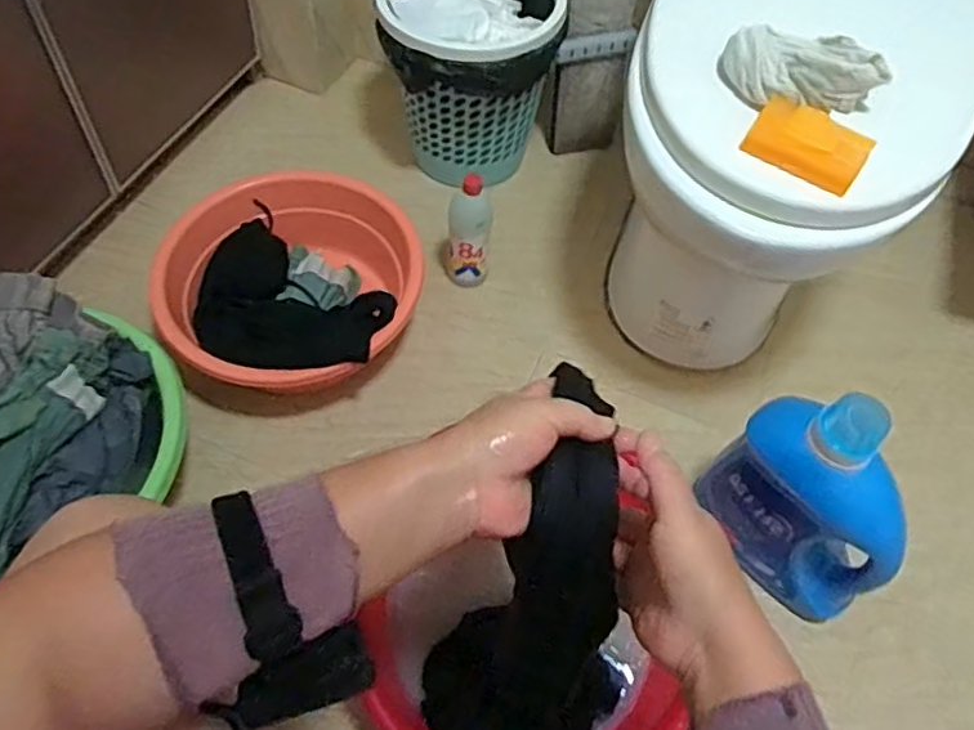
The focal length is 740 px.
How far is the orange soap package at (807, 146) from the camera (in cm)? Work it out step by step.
Endpoints: (756, 118), (862, 168)
Physical span ≈ 10.6 cm
Span in pixels = √((862 − 756)² + (168 − 118)²) = 117 px
Depth = focal length × physical span / span in pixels = 740 × 10.6 / 117 = 67.0 cm
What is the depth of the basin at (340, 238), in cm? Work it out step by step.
Endpoints: (147, 282), (423, 282)
Physical span ≈ 37.5 cm
Span in pixels = 423 − 147 = 276 px
Depth = focal length × physical span / span in pixels = 740 × 37.5 / 276 = 100.5 cm
